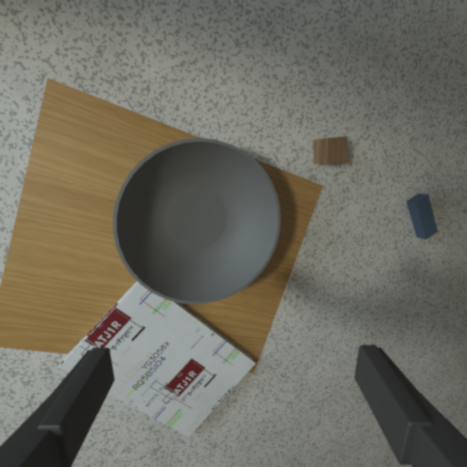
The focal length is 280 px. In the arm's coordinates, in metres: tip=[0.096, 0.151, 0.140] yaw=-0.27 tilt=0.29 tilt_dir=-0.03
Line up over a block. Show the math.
Block: at (330, 150)
Spot straight below the gripper: (182, 243)
Gap right in the picture ≈ 0.162 m
Gap up in the picture ≈ 0.096 m
Picture right, in the arm's axes = (cos(yaw), sin(yaw)) = (cos(-0.27), sin(-0.27)) = (0.964, -0.267)
Picture up, in the arm's axes = (-sin(yaw), cos(yaw)) = (0.267, 0.964)
Move = gap right × picture right + gap up × picture up = 0.162 × (0.964, -0.267) + 0.096 × (0.267, 0.964) = (0.182, 0.049) m
Target = tip + move = (0.096, 0.151) + (0.182, 0.049) = (0.278, 0.200) m
Length of the move = √(0.182² + 0.049²) = 0.188 m
Lined up already (within 0.02 m)? 0.188 ≥ 0.02, so no
